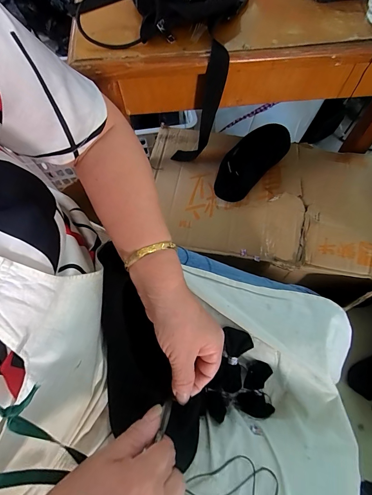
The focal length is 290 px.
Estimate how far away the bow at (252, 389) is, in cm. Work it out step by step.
Endpoints: (255, 360), (255, 418)
Actual size ≈ 7.7 cm
Apparent size = 418 - 360 = 58 px
Depth = focal length * actual size / apparent size = 290 * 7.7 / 58 = 38.5 cm
